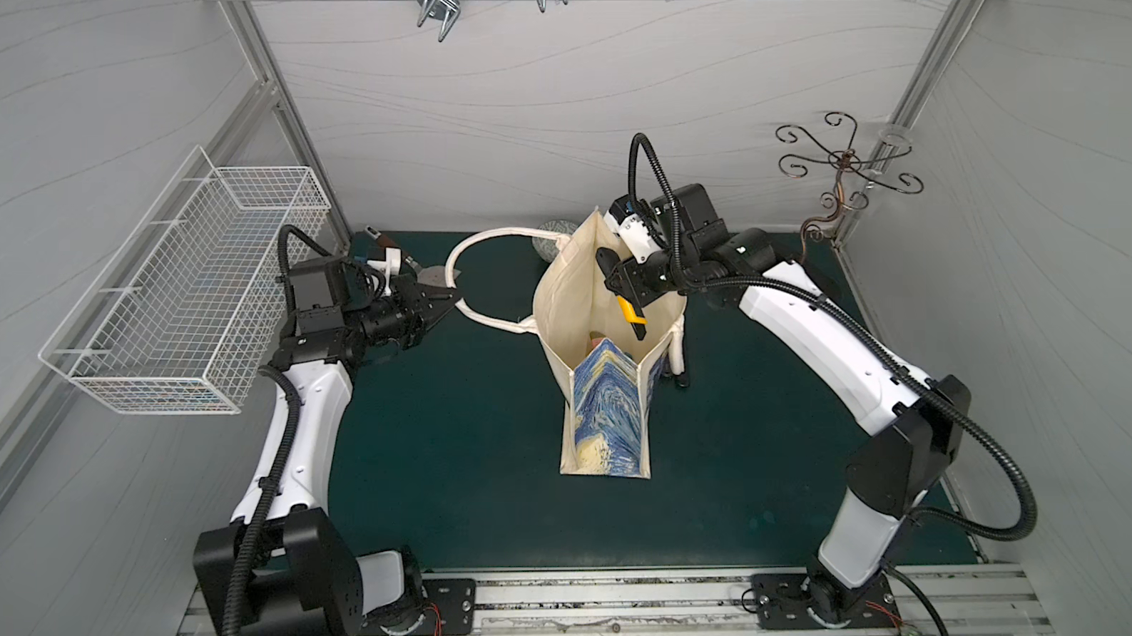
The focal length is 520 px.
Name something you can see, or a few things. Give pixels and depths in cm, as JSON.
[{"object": "copper jewelry stand black base", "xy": [849, 159], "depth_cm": 91.2}]
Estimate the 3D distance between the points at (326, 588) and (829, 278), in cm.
107.8
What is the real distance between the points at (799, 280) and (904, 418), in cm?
15.8
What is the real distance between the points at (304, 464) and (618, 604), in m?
0.535
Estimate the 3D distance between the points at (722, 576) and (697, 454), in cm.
18.5
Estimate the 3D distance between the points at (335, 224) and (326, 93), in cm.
32.1
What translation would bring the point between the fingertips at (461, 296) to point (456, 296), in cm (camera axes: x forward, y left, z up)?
-1.0, 0.6, 0.0
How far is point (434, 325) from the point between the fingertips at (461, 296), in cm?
6.4
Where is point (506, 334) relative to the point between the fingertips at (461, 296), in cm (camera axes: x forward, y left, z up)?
-4.2, -7.1, -5.3
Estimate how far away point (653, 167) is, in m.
0.594
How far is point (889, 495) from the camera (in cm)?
48.5
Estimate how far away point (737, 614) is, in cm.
74.6
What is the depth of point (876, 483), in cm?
49.3
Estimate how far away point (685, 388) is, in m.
0.987
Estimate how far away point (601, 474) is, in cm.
86.3
